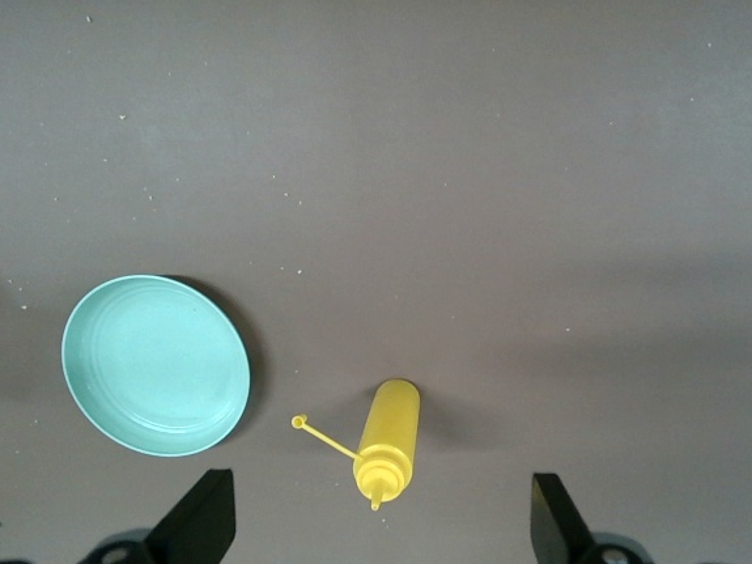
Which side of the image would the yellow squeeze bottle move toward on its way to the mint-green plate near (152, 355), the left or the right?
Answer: left
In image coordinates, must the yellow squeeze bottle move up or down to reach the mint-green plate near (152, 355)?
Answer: up
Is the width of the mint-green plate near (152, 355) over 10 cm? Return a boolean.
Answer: true
